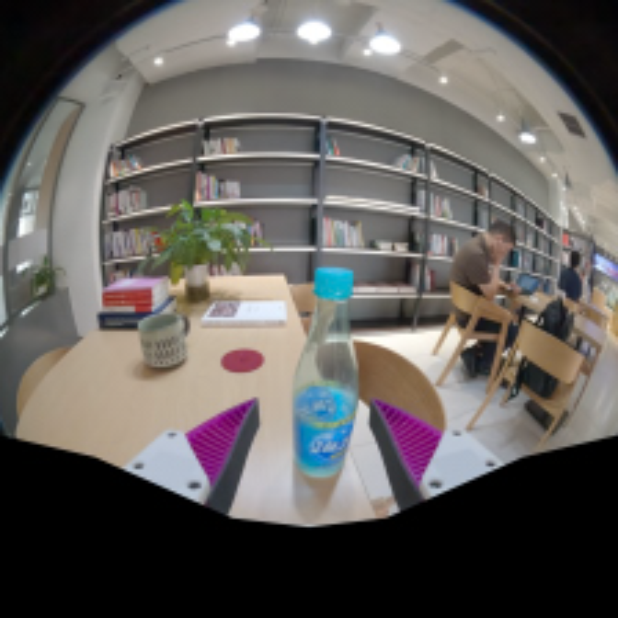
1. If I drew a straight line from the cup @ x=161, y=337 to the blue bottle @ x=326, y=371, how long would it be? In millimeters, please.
It comes to 347 mm.
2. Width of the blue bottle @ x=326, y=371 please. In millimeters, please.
51 mm or so.
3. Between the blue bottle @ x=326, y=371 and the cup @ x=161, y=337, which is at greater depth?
The cup, it's more distant.
